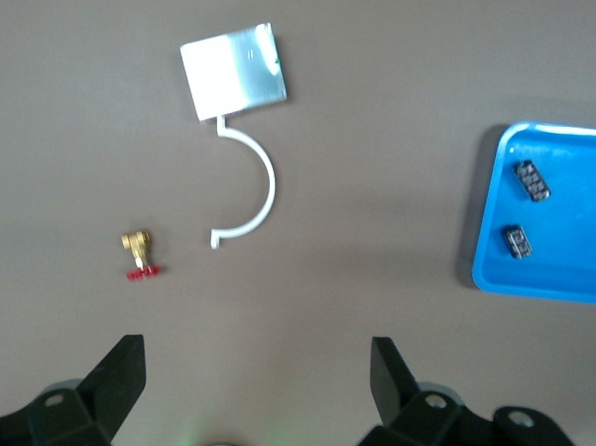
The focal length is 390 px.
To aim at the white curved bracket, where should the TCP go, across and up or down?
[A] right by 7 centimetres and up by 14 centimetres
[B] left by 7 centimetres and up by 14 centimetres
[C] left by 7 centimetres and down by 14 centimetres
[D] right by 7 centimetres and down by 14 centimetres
[B] left by 7 centimetres and up by 14 centimetres

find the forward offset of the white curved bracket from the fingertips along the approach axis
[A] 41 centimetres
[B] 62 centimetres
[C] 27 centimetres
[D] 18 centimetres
[A] 41 centimetres

